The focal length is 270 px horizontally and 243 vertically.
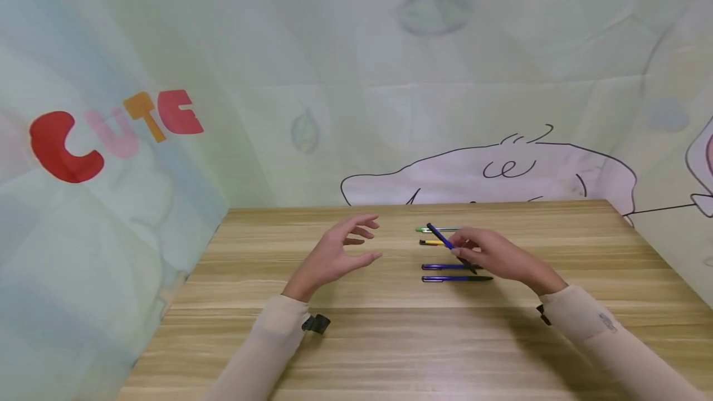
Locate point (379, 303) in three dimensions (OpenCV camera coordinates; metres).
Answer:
(0.023, 0.214, 0.508)

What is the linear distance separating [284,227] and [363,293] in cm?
27.9

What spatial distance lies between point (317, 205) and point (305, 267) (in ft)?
1.140

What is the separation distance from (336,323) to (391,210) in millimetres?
332

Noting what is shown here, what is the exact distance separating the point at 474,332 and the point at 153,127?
70.2cm

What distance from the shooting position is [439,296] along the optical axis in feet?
1.694

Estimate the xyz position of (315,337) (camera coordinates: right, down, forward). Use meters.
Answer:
(-0.090, 0.264, 0.473)

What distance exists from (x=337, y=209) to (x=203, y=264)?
0.334m

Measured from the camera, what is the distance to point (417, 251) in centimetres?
60.8

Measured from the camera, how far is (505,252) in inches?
16.32

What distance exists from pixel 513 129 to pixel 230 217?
0.711 m

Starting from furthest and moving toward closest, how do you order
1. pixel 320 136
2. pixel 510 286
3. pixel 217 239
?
pixel 217 239
pixel 320 136
pixel 510 286

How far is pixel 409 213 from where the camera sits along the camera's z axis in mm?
698

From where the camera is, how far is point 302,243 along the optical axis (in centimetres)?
64.2

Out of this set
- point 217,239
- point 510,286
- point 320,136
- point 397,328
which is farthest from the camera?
point 217,239

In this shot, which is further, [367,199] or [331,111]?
[367,199]

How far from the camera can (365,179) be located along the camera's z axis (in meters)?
0.689

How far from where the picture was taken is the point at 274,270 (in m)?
0.583

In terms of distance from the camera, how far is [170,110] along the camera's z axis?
20.91 inches

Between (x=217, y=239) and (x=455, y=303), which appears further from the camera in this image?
(x=217, y=239)

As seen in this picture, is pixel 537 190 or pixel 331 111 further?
pixel 537 190

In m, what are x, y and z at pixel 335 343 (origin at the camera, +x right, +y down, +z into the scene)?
(-0.055, 0.269, 0.464)

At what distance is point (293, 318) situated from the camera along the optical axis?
1.226 feet
